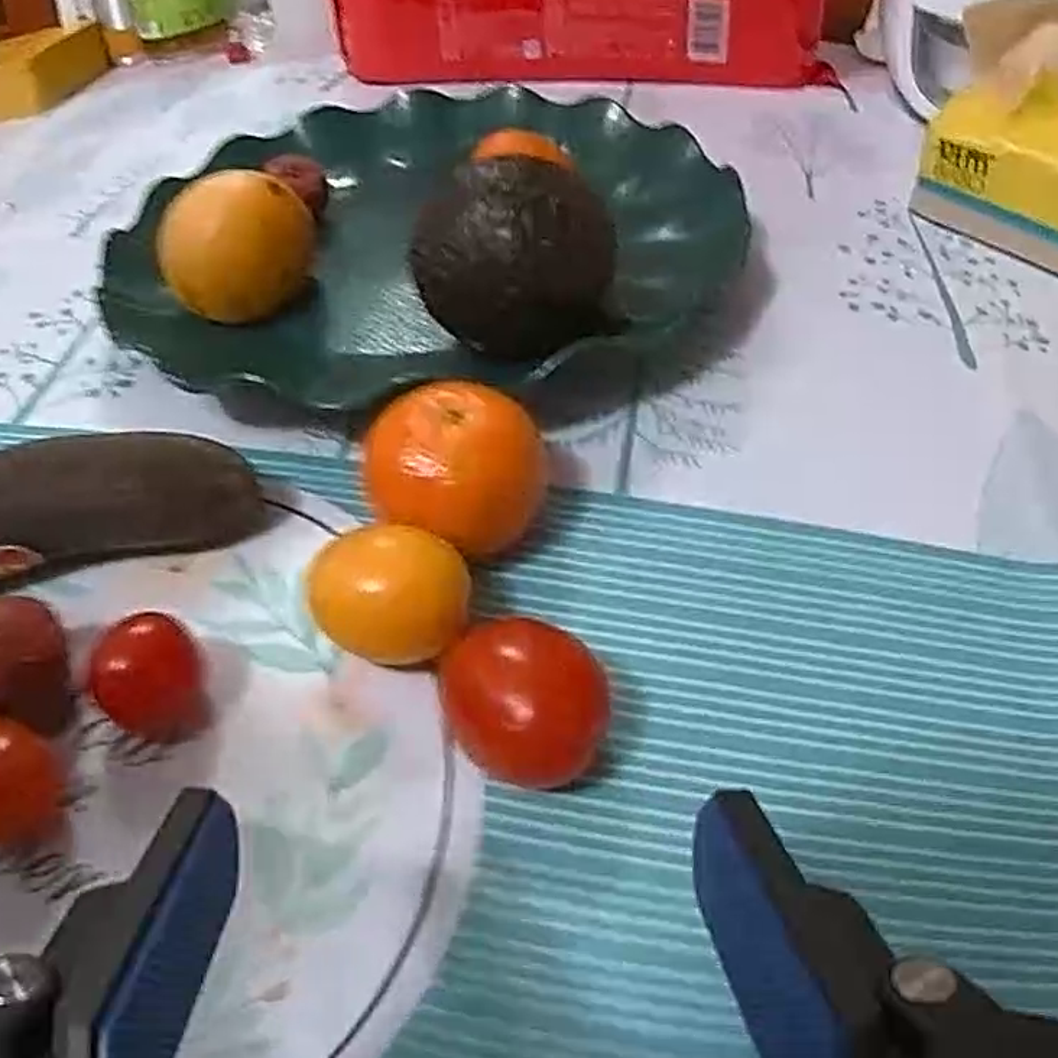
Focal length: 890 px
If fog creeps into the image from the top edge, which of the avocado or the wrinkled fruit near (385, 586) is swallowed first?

The avocado

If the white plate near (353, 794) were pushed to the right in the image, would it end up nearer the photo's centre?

Yes

